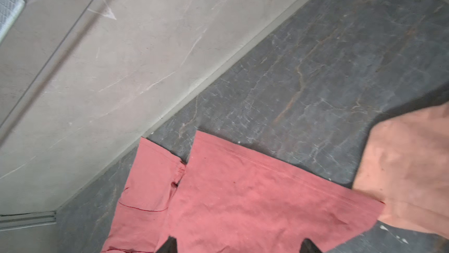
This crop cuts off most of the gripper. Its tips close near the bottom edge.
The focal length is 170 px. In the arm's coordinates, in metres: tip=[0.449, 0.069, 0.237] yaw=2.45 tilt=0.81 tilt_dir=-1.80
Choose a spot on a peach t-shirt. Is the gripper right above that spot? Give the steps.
Peach t-shirt: pixel (433, 163)
Spot straight below the gripper: (295, 208)
Gap right in the image: about 0.161 m
Gap up in the image: about 0.054 m
Image right, in the arm's axes = (cos(yaw), sin(yaw)) = (cos(2.45), sin(2.45)) = (-0.770, 0.638)
Image up, in the arm's axes = (-sin(yaw), cos(yaw)) = (-0.638, -0.770)
Move = gap right * image right + gap up * image up = 0.161 * (-0.770, 0.638) + 0.054 * (-0.638, -0.770) = (-0.158, 0.061) m
Goal = tip + move = (0.449, 0.069) + (-0.158, 0.061) = (0.291, 0.130) m
Length of the move = sqrt((-0.158)^2 + 0.061^2) = 0.169 m
Lined up (within 0.02 m)? 0.169 >= 0.02, so no
